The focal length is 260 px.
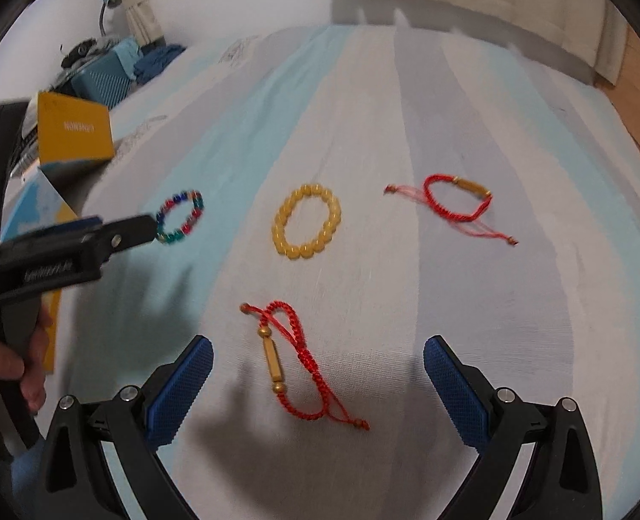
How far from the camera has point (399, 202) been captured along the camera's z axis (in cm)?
21.9

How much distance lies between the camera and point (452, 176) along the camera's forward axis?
0.228m

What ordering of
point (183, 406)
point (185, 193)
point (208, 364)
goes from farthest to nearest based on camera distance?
point (185, 193) → point (208, 364) → point (183, 406)

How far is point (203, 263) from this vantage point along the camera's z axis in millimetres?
203

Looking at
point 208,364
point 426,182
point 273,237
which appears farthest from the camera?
point 426,182

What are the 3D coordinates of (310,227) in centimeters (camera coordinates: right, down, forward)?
(-0.8, -2.6, 21.2)

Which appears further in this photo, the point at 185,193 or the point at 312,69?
the point at 312,69

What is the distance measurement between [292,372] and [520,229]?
235 mm

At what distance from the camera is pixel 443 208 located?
0.208m

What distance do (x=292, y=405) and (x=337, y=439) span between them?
3.6cm

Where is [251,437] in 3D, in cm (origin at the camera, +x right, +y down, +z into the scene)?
(-4.3, 11.0, 13.2)

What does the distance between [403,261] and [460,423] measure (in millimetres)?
131

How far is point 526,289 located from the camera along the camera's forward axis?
16.3 cm

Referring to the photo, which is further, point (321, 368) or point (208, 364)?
point (321, 368)

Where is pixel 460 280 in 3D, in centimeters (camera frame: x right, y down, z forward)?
(10.5, 1.4, 17.5)

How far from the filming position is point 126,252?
8.72 inches

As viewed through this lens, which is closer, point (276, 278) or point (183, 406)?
point (183, 406)

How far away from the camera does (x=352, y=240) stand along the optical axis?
201 millimetres

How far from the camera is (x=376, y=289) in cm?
17.7

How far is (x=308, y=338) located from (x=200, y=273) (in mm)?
105

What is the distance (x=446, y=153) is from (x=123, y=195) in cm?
42.1

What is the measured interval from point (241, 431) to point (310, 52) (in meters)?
0.804

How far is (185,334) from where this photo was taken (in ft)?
0.562
